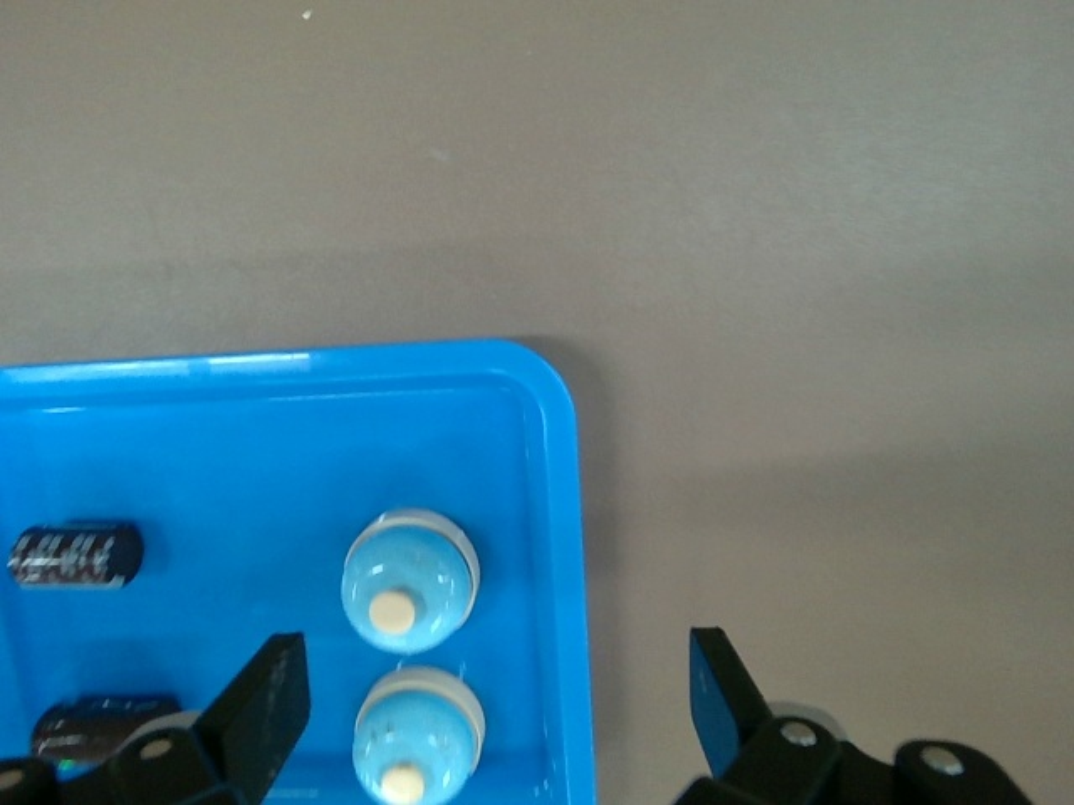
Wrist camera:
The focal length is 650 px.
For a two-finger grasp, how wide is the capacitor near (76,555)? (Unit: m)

0.031 metres.

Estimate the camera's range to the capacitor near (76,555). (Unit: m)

0.298 metres.

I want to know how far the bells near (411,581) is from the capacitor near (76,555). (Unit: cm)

16.0 centimetres.

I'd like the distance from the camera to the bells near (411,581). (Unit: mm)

284 millimetres.

